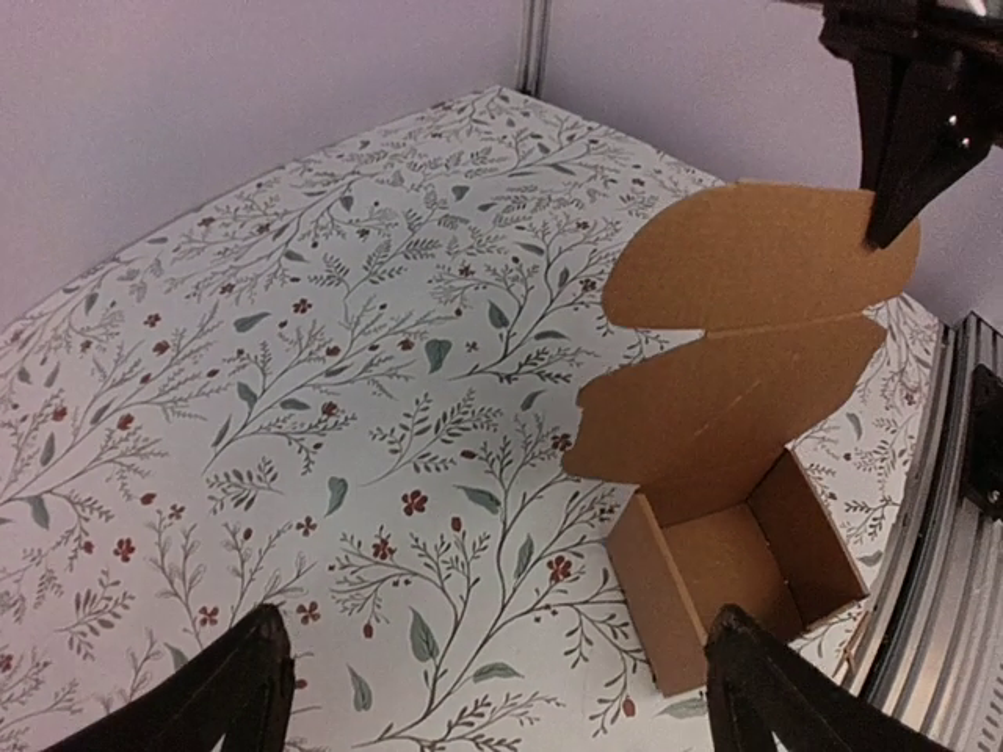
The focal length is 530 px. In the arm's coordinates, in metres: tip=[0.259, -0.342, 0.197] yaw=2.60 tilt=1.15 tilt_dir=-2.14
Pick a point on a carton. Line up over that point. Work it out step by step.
Carton: at (760, 265)
Spot straight below the gripper: (472, 711)
Offset right in the picture ≈ 0.091 m
Offset up in the picture ≈ 0.119 m
Picture right, in the arm's axes = (cos(yaw), sin(yaw)) = (cos(2.60), sin(2.60)) = (-0.857, 0.516)
Picture up, in the arm's axes = (-sin(yaw), cos(yaw)) = (-0.516, -0.857)
Move = offset right × picture right + offset up × picture up = 0.091 × (-0.857, 0.516) + 0.119 × (-0.516, -0.857) = (-0.139, -0.055) m
New position = tip + move = (0.259, -0.342) + (-0.139, -0.055) = (0.120, -0.397) m
Distance to move = √((-0.139)² + (-0.055)²) = 0.149 m
Lined up already (within 0.02 m)? 0.149 ≥ 0.02, so no
